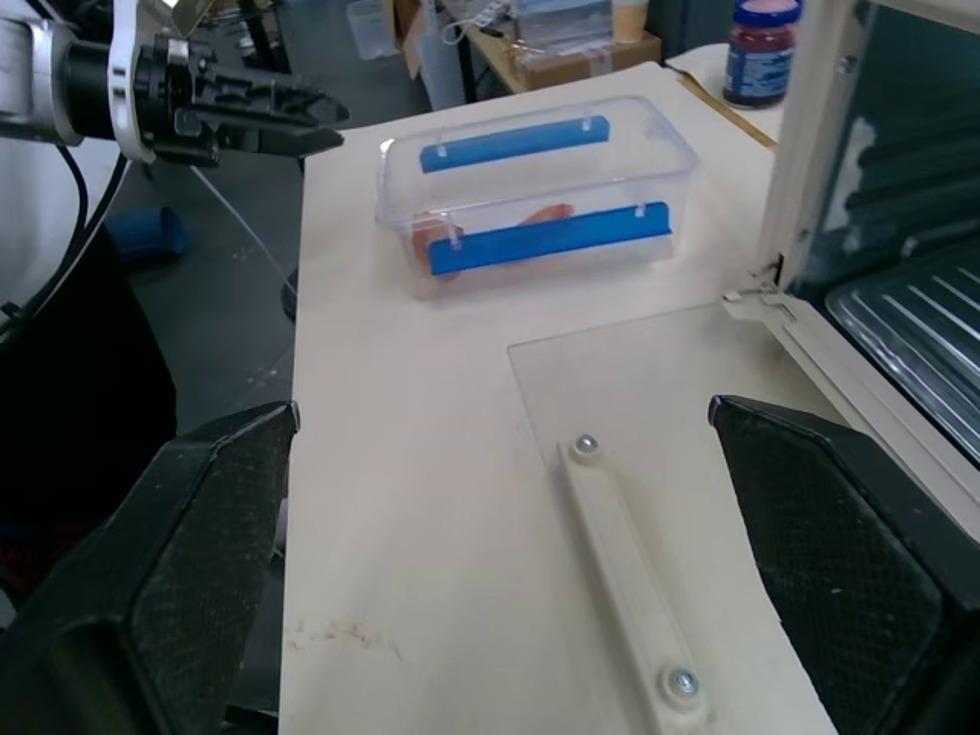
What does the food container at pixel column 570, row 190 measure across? 18.8 centimetres
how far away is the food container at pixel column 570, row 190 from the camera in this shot 36.6 centimetres
